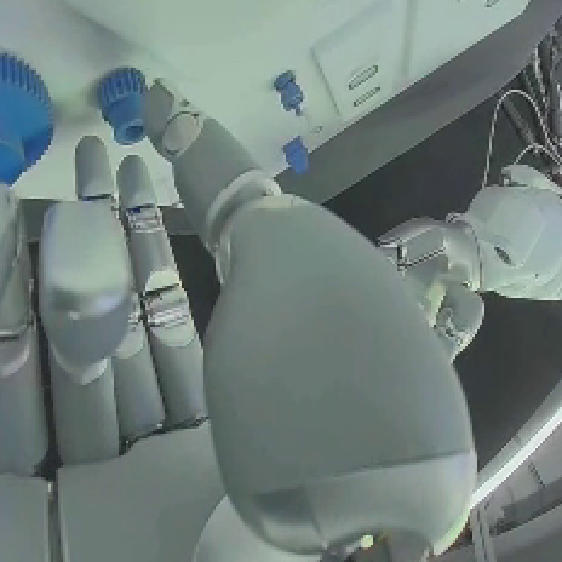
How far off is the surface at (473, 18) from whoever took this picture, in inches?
roughly 8.3 inches
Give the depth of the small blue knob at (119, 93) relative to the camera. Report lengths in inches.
roughly 4.2 inches
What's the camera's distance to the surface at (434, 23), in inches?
roughly 7.6 inches
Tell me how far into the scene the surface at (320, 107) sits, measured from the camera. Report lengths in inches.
roughly 9.6 inches
